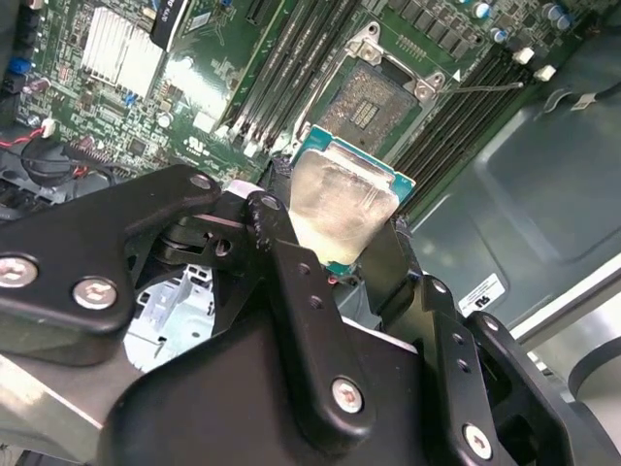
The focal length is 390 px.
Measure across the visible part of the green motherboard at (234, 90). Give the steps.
Actual size ≈ 33.8 cm
Edges: (45, 90), (529, 90)
Size in pixels = 529 − 45 = 484 px
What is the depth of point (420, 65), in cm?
25.6
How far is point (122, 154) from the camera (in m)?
0.297
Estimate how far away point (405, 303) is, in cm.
11.9
